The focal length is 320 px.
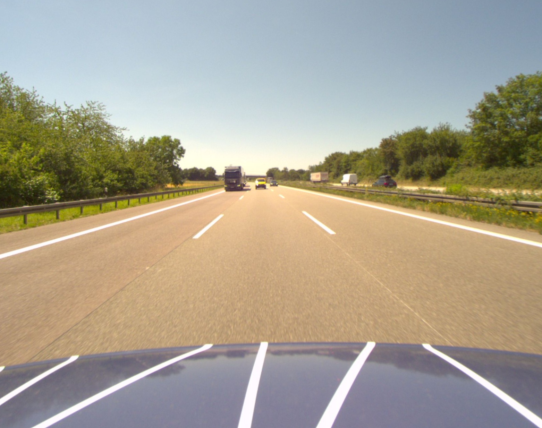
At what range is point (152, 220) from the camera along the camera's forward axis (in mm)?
14041

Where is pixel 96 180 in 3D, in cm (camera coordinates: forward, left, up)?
(2742, 1543, 300)

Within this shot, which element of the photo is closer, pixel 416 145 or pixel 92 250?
pixel 92 250

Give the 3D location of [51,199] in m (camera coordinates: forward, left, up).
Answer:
(19.03, 13.43, 0.90)

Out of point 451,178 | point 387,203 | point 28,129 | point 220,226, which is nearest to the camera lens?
point 220,226

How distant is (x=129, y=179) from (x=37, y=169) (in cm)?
1470

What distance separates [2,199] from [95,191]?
23.7 ft

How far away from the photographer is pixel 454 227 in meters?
10.1

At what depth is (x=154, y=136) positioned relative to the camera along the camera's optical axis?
55.4 m

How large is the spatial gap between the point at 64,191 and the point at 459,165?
54.9 m

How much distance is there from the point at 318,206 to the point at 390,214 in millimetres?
5499

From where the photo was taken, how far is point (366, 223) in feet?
36.9

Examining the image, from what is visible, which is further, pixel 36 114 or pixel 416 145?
pixel 416 145

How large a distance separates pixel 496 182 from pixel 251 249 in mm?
43619

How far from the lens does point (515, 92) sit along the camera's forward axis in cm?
4454

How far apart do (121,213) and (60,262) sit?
11.4 m

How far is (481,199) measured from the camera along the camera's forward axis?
12.0m

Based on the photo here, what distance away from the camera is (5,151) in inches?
685

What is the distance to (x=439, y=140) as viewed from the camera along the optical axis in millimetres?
55822

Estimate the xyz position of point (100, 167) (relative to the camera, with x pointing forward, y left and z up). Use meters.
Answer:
(28.42, 15.71, 4.35)

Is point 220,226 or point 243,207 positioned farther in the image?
point 243,207

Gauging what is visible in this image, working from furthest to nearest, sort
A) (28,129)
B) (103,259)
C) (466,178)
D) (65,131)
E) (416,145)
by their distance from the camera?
1. (416,145)
2. (466,178)
3. (65,131)
4. (28,129)
5. (103,259)

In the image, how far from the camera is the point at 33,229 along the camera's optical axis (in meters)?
11.8
